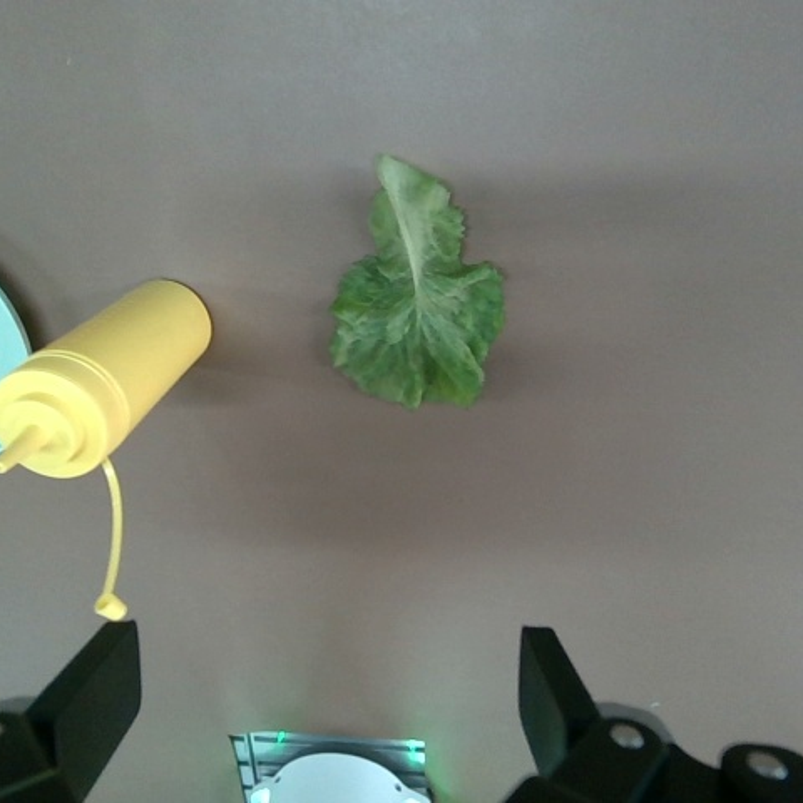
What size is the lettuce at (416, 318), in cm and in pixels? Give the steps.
Physical size ≈ 14.2 cm
Edge pixels: (390, 400), (453, 204)
Size in pixels = √((453 - 390)² + (400 - 204)²) = 206 px
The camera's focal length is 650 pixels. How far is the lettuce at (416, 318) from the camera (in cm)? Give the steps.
Distance = focal length × physical size / size in pixels = 650 × 14.2 / 206 = 44.8 cm
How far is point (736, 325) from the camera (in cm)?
42.8
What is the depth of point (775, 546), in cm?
50.0
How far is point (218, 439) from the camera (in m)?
0.51
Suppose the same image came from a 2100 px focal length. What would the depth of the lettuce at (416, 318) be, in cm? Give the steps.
Distance = focal length × physical size / size in pixels = 2100 × 14.2 / 206 = 144.8 cm
